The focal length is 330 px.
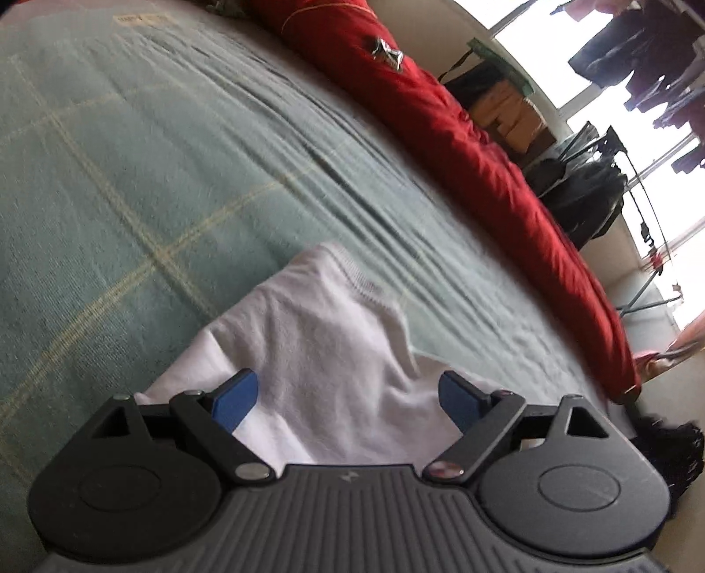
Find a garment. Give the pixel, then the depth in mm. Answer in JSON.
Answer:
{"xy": [317, 353], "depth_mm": 183}

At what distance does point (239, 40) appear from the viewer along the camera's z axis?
41.3cm

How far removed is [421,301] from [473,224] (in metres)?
0.353

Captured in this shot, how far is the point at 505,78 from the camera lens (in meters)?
1.305

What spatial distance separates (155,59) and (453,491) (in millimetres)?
442

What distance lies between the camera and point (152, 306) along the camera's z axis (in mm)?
152

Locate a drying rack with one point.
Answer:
(637, 299)

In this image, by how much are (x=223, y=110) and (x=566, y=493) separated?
0.372 meters

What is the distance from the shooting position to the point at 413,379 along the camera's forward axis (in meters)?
0.225

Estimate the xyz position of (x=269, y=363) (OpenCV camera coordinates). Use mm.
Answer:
(-42, 37, 162)

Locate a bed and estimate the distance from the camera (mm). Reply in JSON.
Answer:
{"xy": [132, 176], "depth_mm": 177}

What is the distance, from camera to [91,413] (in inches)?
4.12

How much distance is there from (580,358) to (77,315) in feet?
3.420

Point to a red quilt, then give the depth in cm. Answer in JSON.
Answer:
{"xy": [463, 146], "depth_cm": 58.5}

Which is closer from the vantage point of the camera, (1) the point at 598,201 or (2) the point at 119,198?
(2) the point at 119,198

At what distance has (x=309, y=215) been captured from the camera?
283mm

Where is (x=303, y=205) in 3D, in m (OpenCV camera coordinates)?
(-0.043, -0.079, 0.284)

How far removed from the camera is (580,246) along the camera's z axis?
1310 mm

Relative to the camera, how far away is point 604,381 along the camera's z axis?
2.741 feet

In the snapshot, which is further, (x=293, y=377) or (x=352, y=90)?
(x=352, y=90)

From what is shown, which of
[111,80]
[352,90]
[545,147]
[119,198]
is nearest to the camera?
[119,198]
